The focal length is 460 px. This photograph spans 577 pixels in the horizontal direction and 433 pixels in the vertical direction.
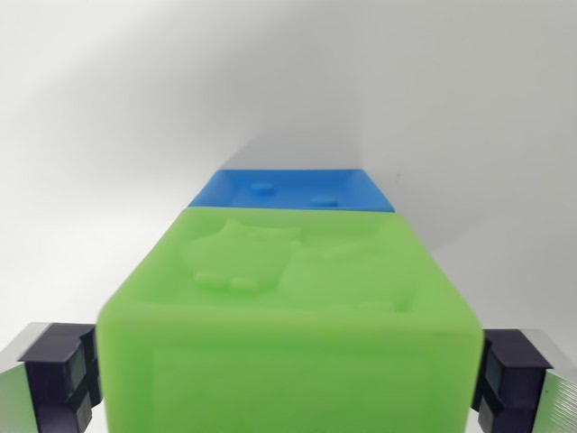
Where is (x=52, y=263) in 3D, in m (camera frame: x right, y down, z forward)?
(-0.091, 0.017, 0.172)

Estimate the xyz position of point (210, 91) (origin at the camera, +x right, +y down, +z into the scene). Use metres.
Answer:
(-0.029, -0.043, 0.154)

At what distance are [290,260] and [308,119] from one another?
8.1 centimetres

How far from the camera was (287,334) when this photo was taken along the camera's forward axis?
70 mm

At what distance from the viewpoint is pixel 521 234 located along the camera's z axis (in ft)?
0.551

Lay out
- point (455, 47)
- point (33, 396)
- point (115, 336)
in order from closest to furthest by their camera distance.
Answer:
point (115, 336), point (33, 396), point (455, 47)

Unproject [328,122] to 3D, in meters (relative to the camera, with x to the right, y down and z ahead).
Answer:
(0.011, -0.033, 0.157)

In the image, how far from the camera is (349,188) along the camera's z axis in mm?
142

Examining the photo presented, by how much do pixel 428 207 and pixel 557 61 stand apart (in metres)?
0.062

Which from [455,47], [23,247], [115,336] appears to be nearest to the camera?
[115,336]

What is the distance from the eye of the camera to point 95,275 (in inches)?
6.84

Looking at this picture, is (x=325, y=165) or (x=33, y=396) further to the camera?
(x=325, y=165)

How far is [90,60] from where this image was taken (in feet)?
0.497

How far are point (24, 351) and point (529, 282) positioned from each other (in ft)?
0.539

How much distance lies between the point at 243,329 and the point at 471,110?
0.121 meters

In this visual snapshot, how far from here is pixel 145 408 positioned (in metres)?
0.074

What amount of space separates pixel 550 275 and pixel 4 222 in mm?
203

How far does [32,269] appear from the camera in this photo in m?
0.173

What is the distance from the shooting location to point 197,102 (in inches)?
6.11

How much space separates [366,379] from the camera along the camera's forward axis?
7.2 cm

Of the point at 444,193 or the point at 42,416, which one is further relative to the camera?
the point at 444,193

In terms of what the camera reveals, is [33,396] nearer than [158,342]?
No

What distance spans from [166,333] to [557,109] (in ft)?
0.486
